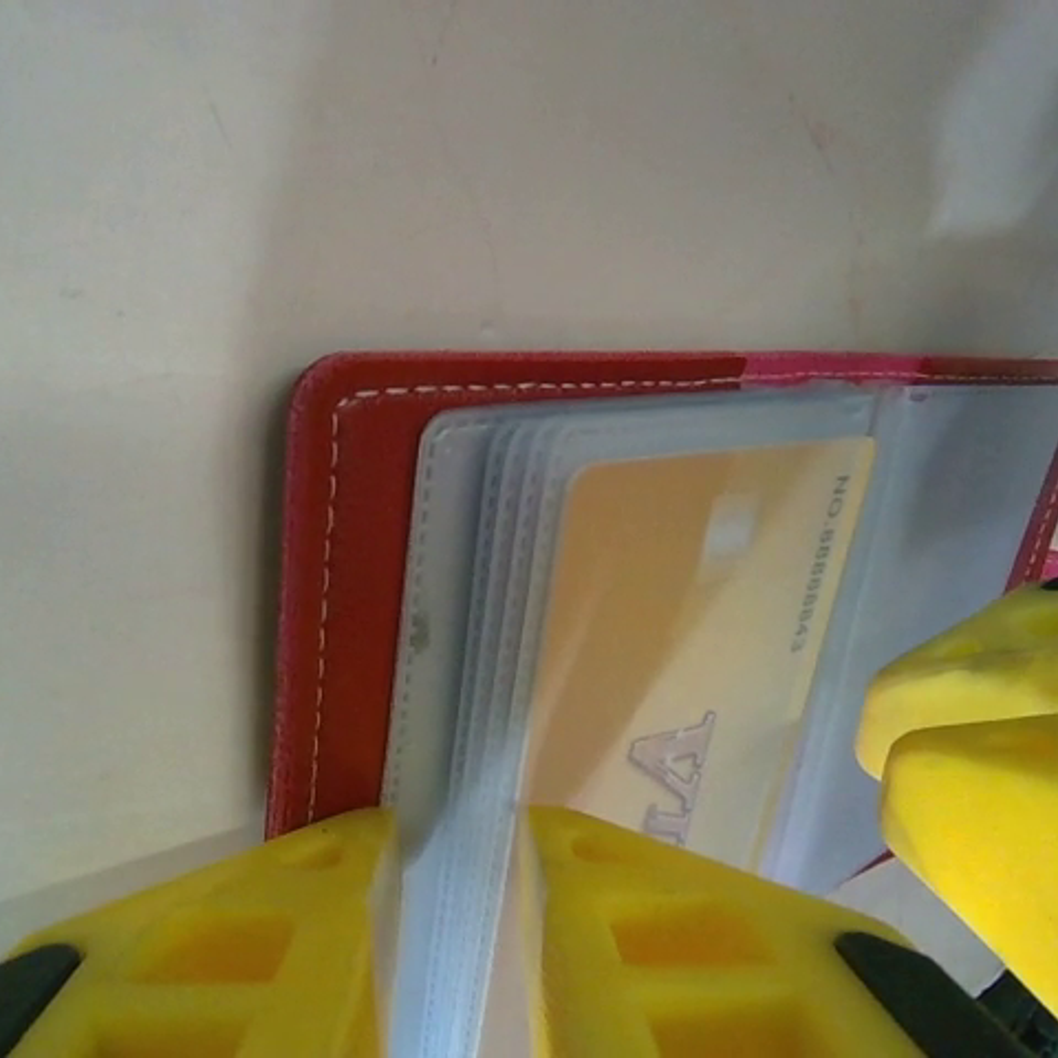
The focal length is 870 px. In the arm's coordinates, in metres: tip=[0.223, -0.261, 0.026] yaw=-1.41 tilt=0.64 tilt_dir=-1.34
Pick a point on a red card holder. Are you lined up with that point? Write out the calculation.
Red card holder: at (364, 406)
Spot straight below the gripper: (453, 847)
Error right in the picture: about -0.005 m
Error up in the picture: about 0.049 m
Picture right, in the arm's axes = (cos(yaw), sin(yaw)) = (cos(-1.41), sin(-1.41)) = (0.160, -0.987)
Picture up, in the arm's axes = (-sin(yaw), cos(yaw)) = (0.987, 0.160)
Move = error right * picture right + error up * picture up = -0.005 * (0.160, -0.987) + 0.049 * (0.987, 0.160) = (0.048, 0.013) m
New position = tip + move = (0.223, -0.261) + (0.048, 0.013) = (0.271, -0.248) m
Distance to move = sqrt(0.048^2 + 0.013^2) = 0.050 m
Lined up (within 0.02 m)? 0.050 >= 0.02, so no
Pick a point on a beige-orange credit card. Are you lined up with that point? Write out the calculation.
Beige-orange credit card: at (697, 563)
Spot straight below the gripper: (453, 847)
Error right in the picture: about 0.035 m
Error up in the picture: about 0.024 m
Picture right, in the arm's axes = (cos(yaw), sin(yaw)) = (cos(-1.41), sin(-1.41)) = (0.160, -0.987)
Picture up, in the arm's axes = (-sin(yaw), cos(yaw)) = (0.987, 0.160)
Move = error right * picture right + error up * picture up = 0.035 * (0.160, -0.987) + 0.024 * (0.987, 0.160) = (0.029, -0.031) m
New position = tip + move = (0.223, -0.261) + (0.029, -0.031) = (0.252, -0.292) m
Distance to move = sqrt(0.029^2 + (-0.031)^2) = 0.042 m
Lined up (within 0.02 m)? 0.042 >= 0.02, so no
